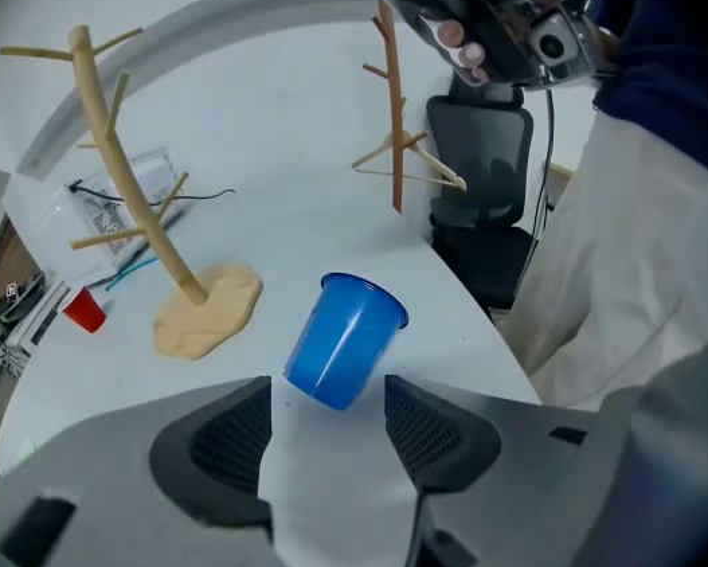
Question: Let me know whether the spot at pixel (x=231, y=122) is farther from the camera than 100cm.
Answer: No

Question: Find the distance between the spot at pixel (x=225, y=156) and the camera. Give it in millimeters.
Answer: About 654mm

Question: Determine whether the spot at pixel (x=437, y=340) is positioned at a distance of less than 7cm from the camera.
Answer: No

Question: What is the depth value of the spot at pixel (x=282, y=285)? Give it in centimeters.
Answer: About 24cm

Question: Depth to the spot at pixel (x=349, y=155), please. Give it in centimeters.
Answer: About 77cm

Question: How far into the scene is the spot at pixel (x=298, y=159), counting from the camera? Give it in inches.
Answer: About 29in

